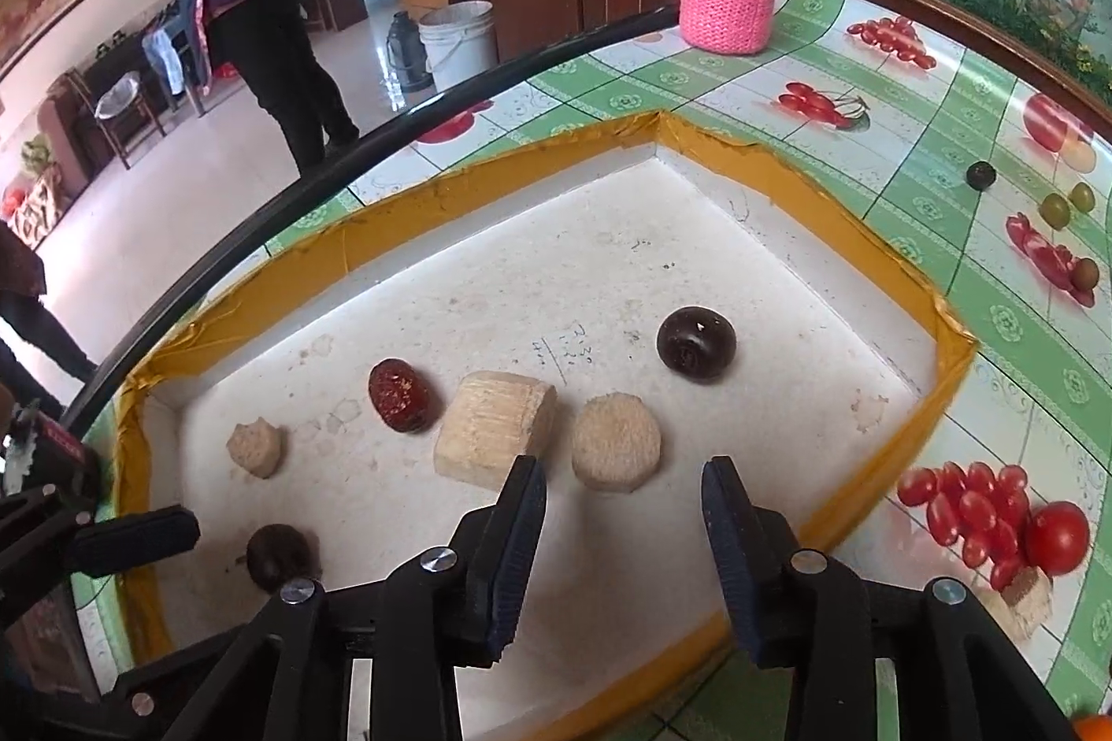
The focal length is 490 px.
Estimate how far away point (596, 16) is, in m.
1.173
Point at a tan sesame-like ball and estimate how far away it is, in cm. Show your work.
Position in the image: (617, 453)
Opposite edges: (617, 392), (617, 492)
Size in pixels = 492 - 392 = 100 px
Real size ≈ 3.1 cm
Distance = focal length × real size / size in pixels = 490 × 3.1 / 100 = 15.2 cm
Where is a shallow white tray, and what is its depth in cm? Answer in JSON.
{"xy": [812, 291], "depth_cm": 19.4}
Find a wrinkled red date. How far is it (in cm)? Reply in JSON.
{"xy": [400, 396], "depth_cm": 15.2}
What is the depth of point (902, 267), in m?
0.150
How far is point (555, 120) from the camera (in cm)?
27.3
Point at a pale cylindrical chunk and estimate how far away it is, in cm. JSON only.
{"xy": [497, 441], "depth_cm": 13.1}
